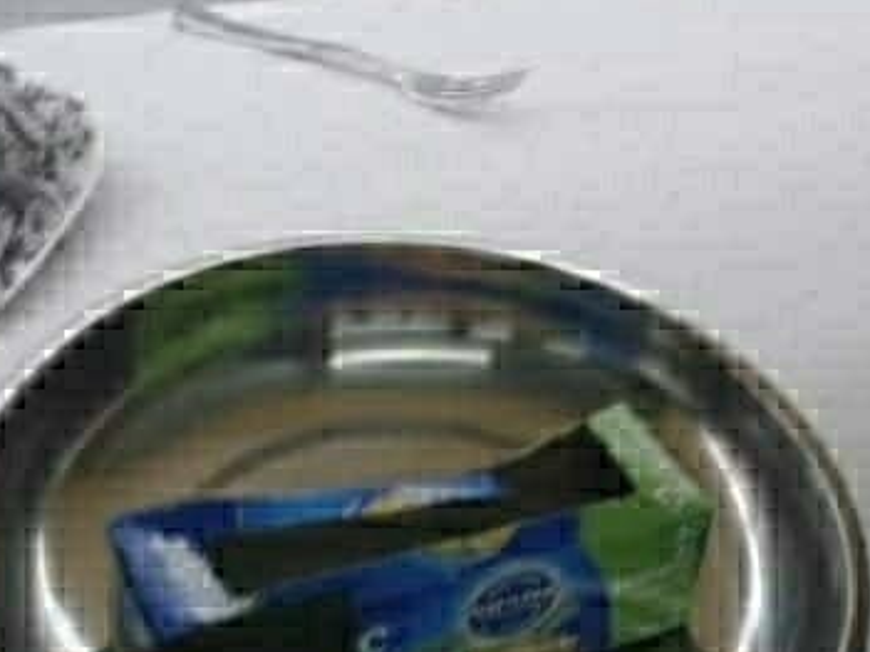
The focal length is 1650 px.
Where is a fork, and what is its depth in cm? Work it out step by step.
Location: (435, 88)
Edge pixels: (178, 28), (507, 92)
Size in the image = √((507 − 178)² + (92 − 28)²) = 335 px
Physical size ≈ 14.2 cm
Depth = focal length × physical size ÷ size in the image = 1650 × 14.2 ÷ 335 = 69.9 cm
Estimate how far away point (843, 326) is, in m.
0.674
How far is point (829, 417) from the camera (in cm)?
63.6
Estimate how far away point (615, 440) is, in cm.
52.9
